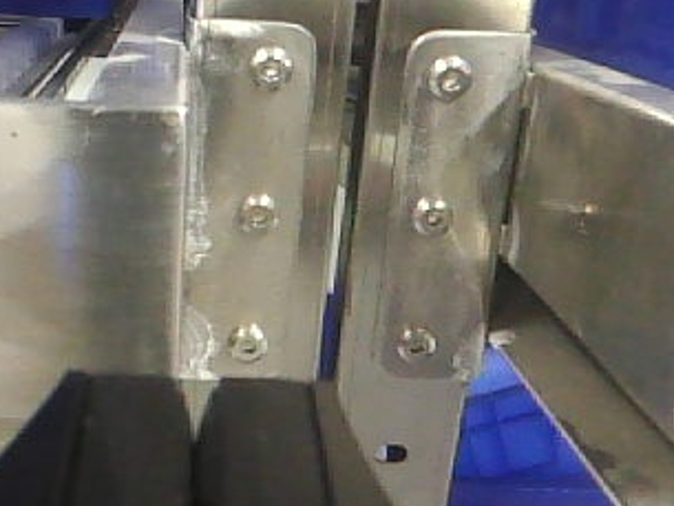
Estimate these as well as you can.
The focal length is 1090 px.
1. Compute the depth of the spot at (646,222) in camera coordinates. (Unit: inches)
10.8 inches
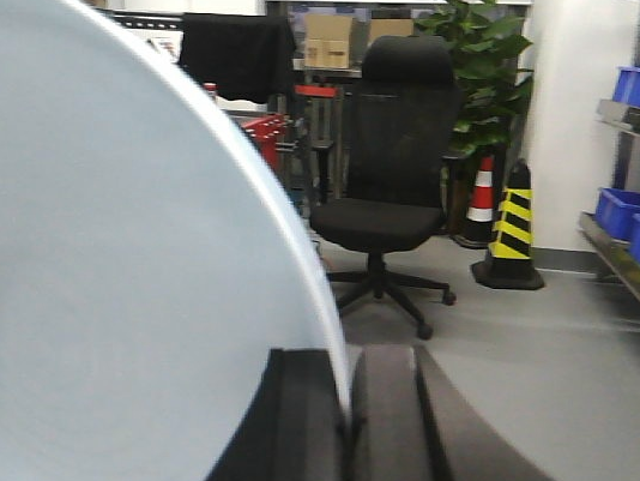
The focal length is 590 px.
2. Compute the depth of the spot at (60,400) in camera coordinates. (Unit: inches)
6.3 inches
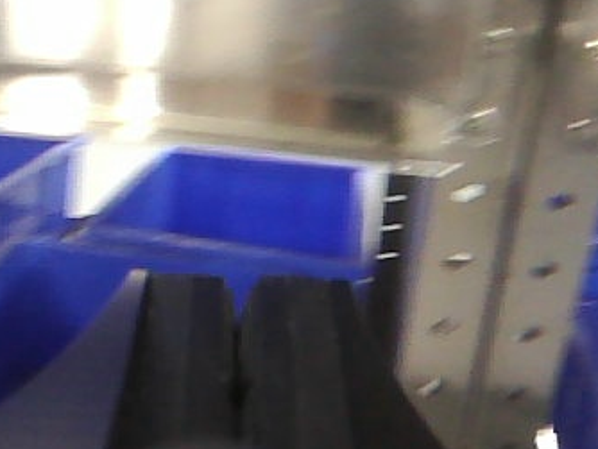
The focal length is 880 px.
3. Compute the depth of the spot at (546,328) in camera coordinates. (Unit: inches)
22.8 inches
